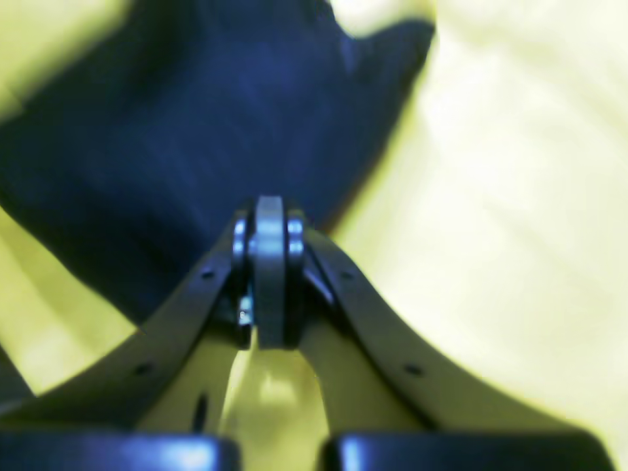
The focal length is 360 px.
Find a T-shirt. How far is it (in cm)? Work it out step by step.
Pixel: (182, 163)
Edge pixels: (54, 255), (339, 26)
Span in pixels = sqrt((339 - 54)^2 + (255 - 26)^2) = 366 px
Physical span: about 26.8 cm
Distance = focal length * physical span / span in pixels = 360 * 26.8 / 366 = 26.4 cm
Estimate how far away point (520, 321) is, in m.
0.235
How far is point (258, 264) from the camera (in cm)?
9.3
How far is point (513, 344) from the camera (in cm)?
23.2
